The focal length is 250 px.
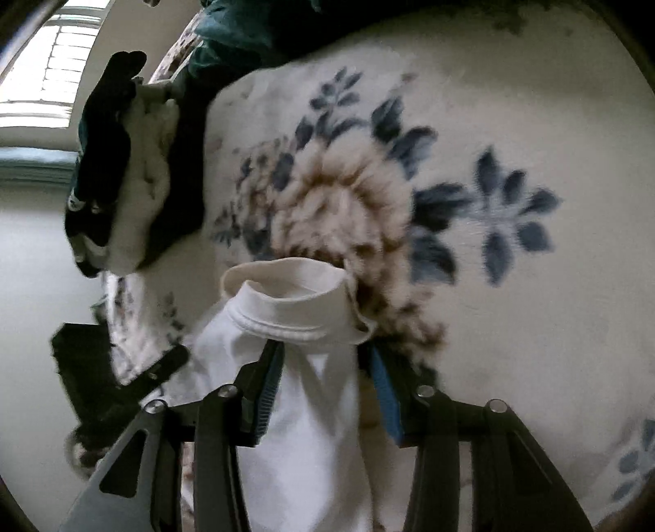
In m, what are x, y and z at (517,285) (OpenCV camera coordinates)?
(0.075, 0.003, 0.077)

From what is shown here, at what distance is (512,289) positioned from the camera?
0.078 meters

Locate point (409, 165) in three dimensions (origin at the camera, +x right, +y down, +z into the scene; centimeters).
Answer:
(3.8, -4.9, 10.0)

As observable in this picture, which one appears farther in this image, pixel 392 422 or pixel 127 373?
pixel 127 373

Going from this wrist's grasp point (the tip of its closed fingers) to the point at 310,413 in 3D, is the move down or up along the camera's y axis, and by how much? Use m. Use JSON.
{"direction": "down", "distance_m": 0.028}

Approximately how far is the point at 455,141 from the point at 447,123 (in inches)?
0.40

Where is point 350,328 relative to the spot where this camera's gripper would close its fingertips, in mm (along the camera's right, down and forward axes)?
(11, -14, -21)

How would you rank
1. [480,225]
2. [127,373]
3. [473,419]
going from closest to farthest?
[473,419]
[480,225]
[127,373]

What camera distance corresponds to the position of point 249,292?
0.109 metres

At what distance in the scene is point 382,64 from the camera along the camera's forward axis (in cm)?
10.1

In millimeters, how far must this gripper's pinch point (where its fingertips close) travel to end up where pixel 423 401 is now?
68

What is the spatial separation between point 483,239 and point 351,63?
12.5 centimetres

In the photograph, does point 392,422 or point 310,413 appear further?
point 310,413

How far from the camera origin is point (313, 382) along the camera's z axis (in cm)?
10.9

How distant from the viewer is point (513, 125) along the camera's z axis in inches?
2.77

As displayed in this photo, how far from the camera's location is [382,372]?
9.1 cm

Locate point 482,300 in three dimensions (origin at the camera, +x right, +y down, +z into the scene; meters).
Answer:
(0.062, 0.009, 0.085)

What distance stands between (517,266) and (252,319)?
0.374 feet

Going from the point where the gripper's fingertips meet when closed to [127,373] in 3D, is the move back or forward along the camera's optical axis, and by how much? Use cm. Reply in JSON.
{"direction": "forward", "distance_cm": 22.7}

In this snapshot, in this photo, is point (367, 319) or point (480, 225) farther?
point (367, 319)

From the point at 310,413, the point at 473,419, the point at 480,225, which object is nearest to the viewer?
the point at 473,419

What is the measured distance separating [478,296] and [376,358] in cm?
4.9

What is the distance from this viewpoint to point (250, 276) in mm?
124

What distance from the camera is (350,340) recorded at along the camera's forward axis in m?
0.108

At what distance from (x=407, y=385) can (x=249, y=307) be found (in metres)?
0.073

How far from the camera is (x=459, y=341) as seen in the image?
9.0cm
